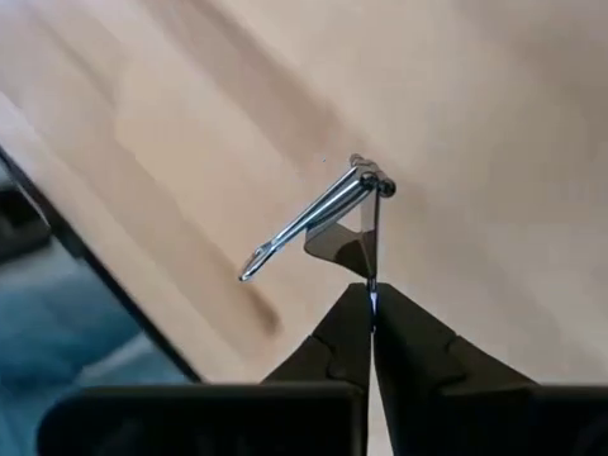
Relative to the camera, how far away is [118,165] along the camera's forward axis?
0.739 ft

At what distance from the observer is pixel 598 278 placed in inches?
4.54

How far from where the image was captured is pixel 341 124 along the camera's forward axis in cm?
14.4

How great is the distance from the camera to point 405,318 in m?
0.080

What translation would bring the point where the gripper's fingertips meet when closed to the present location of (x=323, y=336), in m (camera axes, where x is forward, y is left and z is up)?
(-0.035, 0.013, 0.000)

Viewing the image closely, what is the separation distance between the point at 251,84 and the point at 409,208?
7.7 centimetres

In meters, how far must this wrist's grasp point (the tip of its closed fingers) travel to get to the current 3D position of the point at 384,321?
0.025

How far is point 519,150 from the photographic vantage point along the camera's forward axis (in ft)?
0.378

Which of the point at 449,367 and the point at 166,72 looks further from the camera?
the point at 166,72

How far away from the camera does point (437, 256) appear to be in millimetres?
142

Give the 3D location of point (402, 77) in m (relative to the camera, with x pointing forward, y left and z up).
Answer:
(0.127, -0.031, 0.047)

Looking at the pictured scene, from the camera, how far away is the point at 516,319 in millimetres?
134

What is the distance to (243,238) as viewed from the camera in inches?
7.58

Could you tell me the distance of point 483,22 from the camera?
0.109 metres

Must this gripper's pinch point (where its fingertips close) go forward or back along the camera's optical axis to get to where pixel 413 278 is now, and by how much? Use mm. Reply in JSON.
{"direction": "forward", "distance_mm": 42}

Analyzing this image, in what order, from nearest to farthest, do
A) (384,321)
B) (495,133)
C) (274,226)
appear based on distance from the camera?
(384,321)
(495,133)
(274,226)

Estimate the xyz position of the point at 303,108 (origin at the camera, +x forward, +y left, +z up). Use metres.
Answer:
(0.150, 0.000, 0.044)

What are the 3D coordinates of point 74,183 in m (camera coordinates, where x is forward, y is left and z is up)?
(0.258, 0.140, 0.027)

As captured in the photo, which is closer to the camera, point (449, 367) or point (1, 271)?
point (449, 367)

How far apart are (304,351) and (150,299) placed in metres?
0.215

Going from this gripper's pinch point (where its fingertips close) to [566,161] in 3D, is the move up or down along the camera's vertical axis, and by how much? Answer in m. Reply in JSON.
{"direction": "up", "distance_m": 0.038}

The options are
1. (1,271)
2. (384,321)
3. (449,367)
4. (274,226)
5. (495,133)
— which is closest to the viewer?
(449,367)

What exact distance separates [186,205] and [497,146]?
145 millimetres

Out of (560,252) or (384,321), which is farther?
(560,252)

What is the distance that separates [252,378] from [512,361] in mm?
141

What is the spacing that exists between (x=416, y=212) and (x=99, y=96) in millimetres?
171

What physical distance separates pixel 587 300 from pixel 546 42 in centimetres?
7.6
